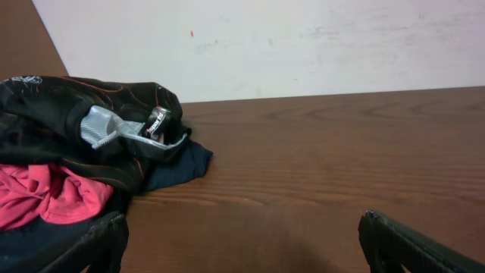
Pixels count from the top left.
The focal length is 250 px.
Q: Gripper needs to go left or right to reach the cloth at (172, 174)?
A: left
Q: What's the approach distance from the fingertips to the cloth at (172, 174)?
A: Looks like 9.2 inches.
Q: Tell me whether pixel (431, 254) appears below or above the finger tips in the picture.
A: In the picture, pixel (431, 254) is below the finger tips.
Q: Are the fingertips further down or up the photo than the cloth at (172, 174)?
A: In the photo, the fingertips appear further down.
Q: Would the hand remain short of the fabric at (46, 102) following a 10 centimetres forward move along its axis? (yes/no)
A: Yes.
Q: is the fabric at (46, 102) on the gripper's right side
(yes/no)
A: No.
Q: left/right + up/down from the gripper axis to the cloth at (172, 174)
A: Move the gripper 4.2 inches left and 5.5 inches down.
